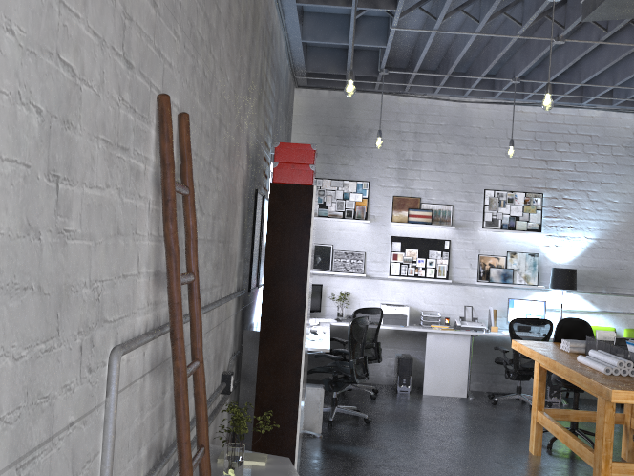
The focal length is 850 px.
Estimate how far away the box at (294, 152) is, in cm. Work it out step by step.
Edges: (274, 152), (315, 155)
Real size ≈ 26.6 cm
Size in the image = √((315 - 274)² + (155 - 152)²) = 41 px
Distance = focal length × real size / size in the image = 850 × 26.6 / 41 = 551.5 cm
